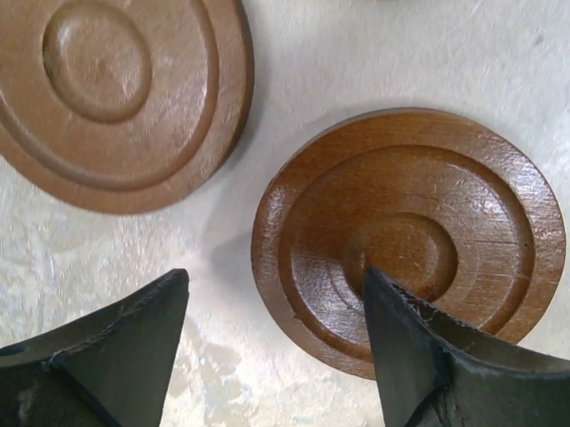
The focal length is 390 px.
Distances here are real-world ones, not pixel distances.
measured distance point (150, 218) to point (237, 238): 0.038 meters
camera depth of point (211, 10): 0.121 meters
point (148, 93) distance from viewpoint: 0.137 meters
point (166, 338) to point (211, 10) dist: 0.103 meters
